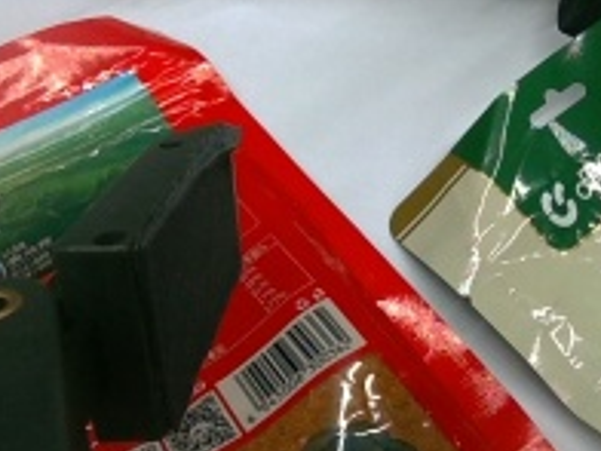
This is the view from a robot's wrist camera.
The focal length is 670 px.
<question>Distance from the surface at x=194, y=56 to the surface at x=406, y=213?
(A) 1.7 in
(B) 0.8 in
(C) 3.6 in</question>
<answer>C</answer>
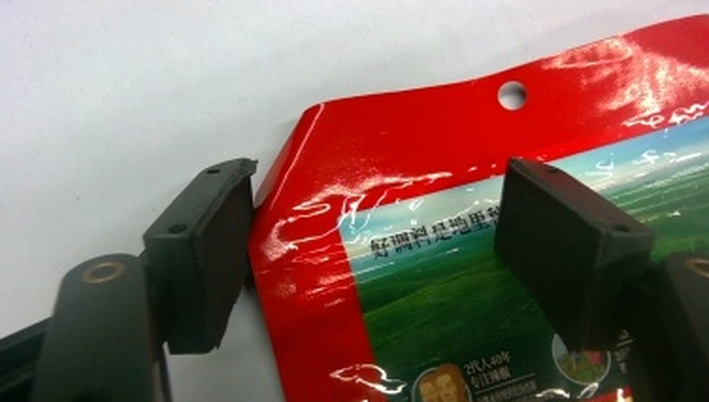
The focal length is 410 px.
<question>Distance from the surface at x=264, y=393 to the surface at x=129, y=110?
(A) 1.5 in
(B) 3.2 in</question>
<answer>B</answer>
